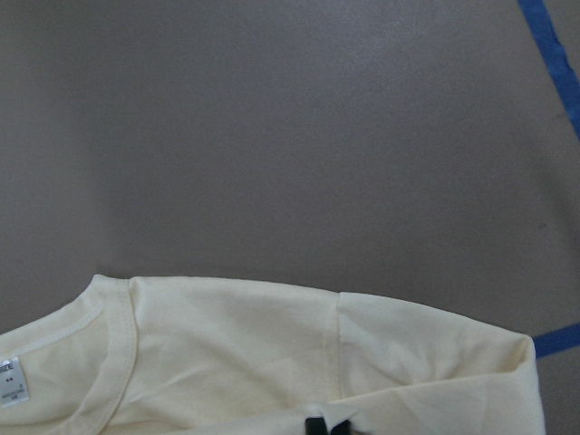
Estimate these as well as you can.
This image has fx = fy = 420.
In terms of distance from the camera, by what margin does the surface at [79, 287] exceed the surface at [406, 49]? [cm] Number only.
3.4
Need depth of the surface at [401, 62] from the camera. [cm] Number only.
20.8
Tell me how far it is between the surface at [518, 46] and the surface at [401, 62]. [cm] Number only.
5.4
ok so the surface at [542, 22] and the surface at [14, 15], which one is further away from the camera in this shot
surface at [14, 15]
Give the depth of the surface at [518, 46] relative to the camera. [cm] Number only.
19.8
The surface at [23, 40] — depth? [cm] Number only.
24.9
